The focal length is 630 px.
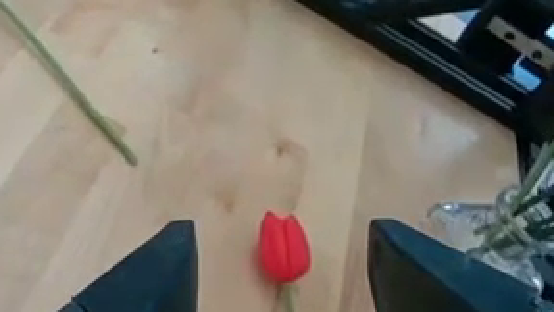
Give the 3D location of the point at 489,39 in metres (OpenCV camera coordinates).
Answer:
(0.134, -0.074, 0.406)

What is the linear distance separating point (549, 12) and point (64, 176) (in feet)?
1.027

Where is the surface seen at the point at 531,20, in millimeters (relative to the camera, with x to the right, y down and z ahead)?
(155, -83, 393)

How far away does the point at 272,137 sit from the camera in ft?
1.695

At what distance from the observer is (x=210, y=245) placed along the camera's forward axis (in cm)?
41.9

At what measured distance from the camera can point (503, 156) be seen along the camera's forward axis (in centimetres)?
68.2

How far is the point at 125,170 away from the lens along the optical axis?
0.421 m

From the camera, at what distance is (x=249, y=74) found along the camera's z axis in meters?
0.552

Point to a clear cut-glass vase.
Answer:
[499, 224]

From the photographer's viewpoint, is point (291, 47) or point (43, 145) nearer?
point (43, 145)

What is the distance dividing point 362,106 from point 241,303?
0.883ft

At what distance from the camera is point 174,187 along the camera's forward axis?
0.432 m

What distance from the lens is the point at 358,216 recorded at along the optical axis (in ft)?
1.674

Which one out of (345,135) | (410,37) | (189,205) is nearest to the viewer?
(189,205)

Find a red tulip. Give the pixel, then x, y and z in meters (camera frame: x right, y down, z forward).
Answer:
(281, 249), at (0.002, 0.061, 0.412)

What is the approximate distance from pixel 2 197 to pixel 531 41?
0.337 metres

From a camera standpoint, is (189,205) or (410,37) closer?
(189,205)

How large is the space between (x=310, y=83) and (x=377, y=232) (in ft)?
1.615

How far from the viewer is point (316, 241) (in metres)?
0.470
